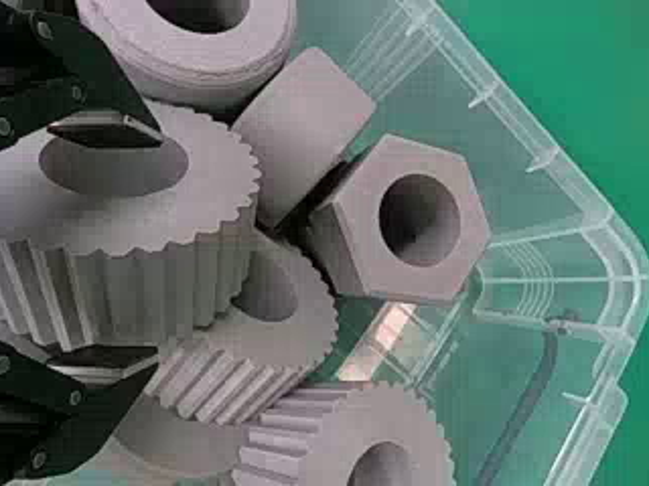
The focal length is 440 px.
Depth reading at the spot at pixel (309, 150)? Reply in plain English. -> The depth of the spot at pixel (309, 150) is 21.8 centimeters.
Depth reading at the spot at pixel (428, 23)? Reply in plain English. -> The depth of the spot at pixel (428, 23) is 20.5 centimeters.
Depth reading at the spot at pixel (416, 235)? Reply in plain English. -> The depth of the spot at pixel (416, 235) is 27.0 centimeters.
